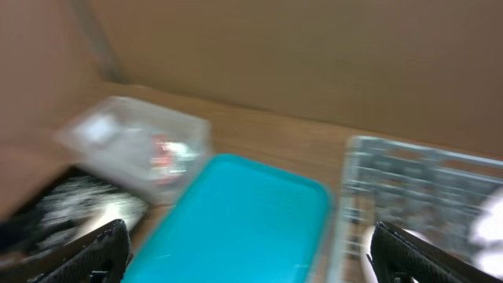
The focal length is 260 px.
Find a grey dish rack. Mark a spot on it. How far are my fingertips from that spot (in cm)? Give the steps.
Where the fingertips would meet: pixel (248, 234), depth ≈ 9.5 cm
Grey dish rack: pixel (418, 187), depth ≈ 52.3 cm
Forward = object depth - fingertip depth = 52.3 - 9.5 = 42.8 cm
Right of the fingertips ≈ 35.0 cm
Down from the fingertips ≈ 6.3 cm
Straight-line distance = sqrt(forward^2 + right^2 + down^2) = sqrt(42.8^2 + 35.0^2 + 6.3^2) = 55.6 cm
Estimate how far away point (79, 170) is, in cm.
65.9
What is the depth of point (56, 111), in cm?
88.9
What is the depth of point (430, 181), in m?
0.52
